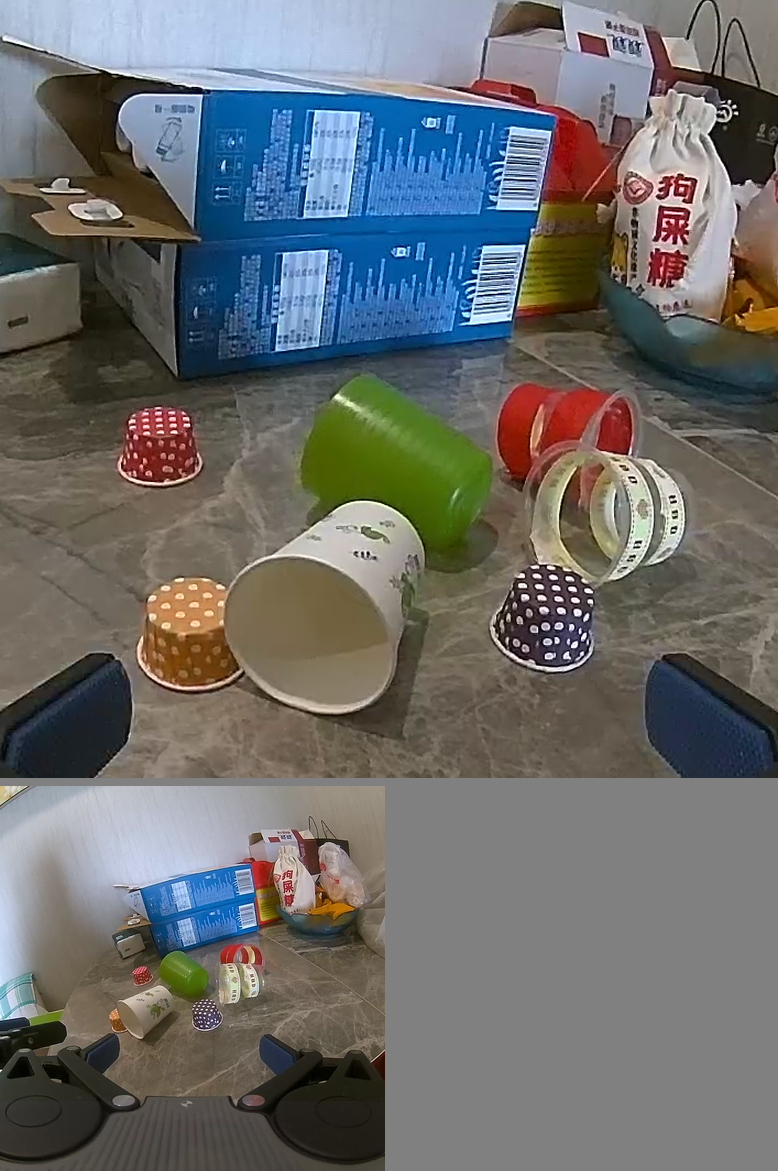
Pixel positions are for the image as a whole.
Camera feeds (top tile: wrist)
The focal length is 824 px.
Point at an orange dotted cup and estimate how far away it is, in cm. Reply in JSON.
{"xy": [186, 633], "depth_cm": 32.2}
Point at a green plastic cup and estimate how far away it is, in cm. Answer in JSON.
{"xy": [396, 460], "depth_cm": 41.3}
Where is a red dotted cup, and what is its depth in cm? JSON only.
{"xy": [158, 446], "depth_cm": 45.4}
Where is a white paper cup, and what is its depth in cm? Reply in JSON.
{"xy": [327, 602], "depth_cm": 30.8}
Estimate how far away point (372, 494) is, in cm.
41.9
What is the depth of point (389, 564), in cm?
33.1
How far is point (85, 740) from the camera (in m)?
0.114
